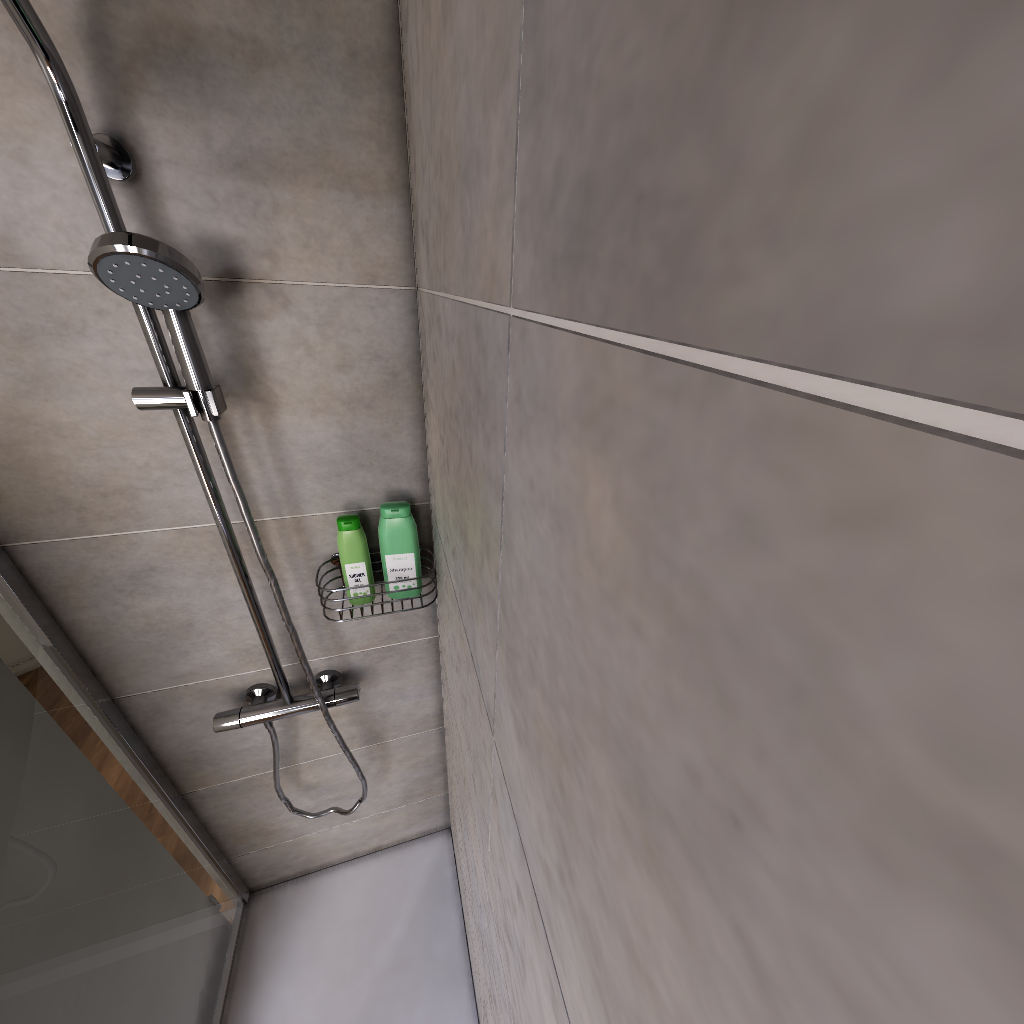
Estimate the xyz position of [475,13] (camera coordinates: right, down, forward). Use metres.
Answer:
(-0.020, -0.279, 0.222)

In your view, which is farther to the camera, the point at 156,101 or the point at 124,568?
the point at 124,568

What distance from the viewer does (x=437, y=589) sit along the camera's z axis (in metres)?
0.94

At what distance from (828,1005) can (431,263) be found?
0.59m

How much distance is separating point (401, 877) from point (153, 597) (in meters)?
1.37

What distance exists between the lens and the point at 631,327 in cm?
11.7

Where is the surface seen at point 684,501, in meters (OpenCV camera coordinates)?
(0.045, -0.003, 0.103)

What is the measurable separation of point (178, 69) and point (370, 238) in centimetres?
25.1

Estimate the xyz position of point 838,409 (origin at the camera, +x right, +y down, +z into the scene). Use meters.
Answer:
(0.054, -0.017, 0.066)

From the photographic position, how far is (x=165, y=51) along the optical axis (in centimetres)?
46.5

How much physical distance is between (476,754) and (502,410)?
523 millimetres

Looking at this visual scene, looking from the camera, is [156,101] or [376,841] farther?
[376,841]

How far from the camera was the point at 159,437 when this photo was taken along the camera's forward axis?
2.133ft

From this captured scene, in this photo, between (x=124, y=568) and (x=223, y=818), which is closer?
(x=124, y=568)

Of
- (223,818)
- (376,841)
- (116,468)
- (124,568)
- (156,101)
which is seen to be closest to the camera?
(156,101)

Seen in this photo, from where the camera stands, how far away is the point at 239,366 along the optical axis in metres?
0.64

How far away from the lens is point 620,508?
133mm

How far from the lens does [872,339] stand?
60 millimetres

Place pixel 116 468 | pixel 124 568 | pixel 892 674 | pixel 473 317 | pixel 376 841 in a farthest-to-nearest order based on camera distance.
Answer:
pixel 376 841
pixel 124 568
pixel 116 468
pixel 473 317
pixel 892 674

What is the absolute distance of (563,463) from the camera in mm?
173

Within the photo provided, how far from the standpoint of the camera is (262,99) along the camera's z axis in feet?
1.66

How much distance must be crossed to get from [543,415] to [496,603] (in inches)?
7.57

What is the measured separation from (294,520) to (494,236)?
2.348 feet
